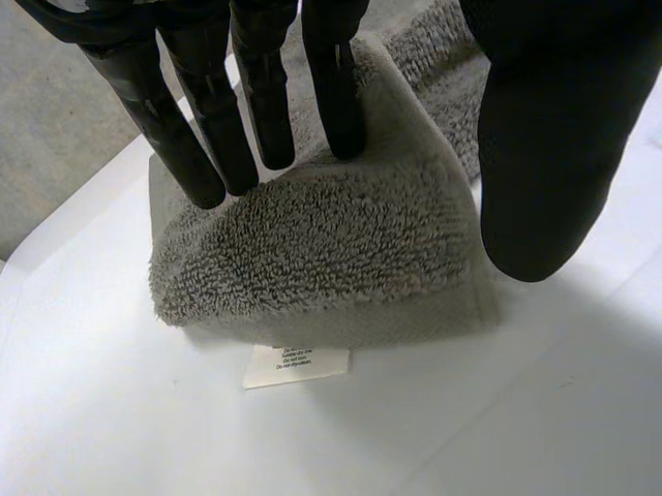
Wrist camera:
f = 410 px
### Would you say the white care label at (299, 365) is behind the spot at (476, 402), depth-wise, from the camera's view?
Yes

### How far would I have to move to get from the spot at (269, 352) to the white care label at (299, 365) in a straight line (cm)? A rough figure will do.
They're about 2 cm apart.

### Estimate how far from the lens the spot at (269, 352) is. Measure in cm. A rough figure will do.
Roughly 16 cm.

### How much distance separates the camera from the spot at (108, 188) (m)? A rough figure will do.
The depth is 0.45 m.

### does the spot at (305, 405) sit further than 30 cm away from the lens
No

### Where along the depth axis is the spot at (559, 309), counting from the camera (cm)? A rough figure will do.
It's roughly 12 cm from the lens.

